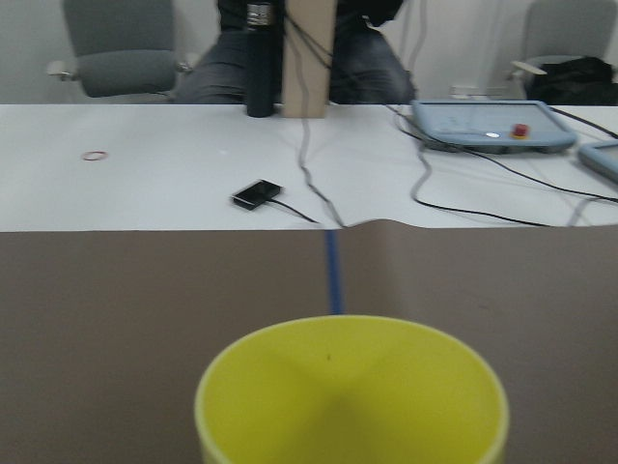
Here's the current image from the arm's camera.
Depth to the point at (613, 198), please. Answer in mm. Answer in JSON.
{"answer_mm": 716}

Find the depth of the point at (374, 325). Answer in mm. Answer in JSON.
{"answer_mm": 151}

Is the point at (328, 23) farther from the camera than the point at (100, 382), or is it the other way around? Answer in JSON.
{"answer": "point at (328, 23)"}

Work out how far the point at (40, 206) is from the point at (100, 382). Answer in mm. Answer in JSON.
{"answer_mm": 460}

